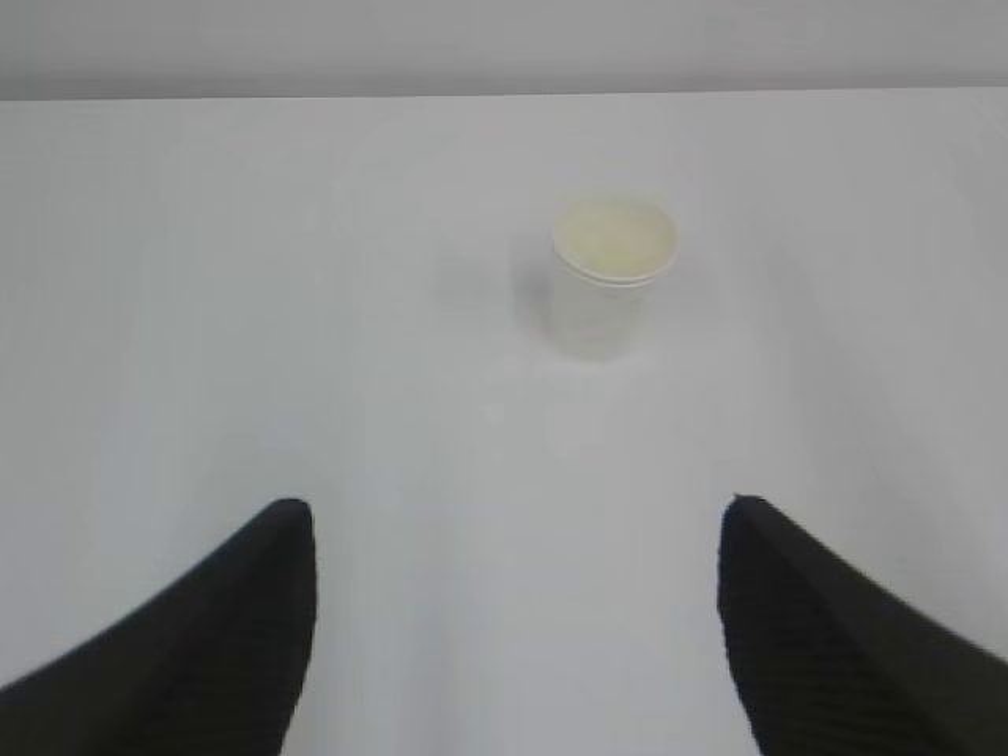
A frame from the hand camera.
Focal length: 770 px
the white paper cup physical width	5.6cm
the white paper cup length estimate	9.4cm
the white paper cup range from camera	46.2cm
